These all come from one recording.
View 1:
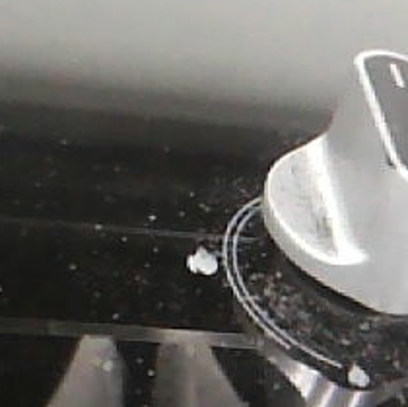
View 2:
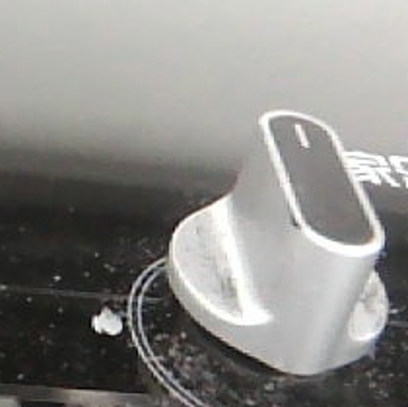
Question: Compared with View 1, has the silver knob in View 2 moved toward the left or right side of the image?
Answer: left

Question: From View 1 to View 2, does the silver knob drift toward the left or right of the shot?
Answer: left

